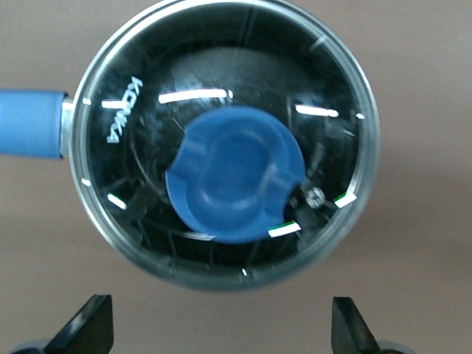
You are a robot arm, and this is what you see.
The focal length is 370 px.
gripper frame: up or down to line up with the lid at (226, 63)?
up
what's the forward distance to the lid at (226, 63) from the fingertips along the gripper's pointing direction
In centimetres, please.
3.5
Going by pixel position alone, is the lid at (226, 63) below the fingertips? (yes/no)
No.
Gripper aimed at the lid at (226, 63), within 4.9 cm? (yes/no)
No.
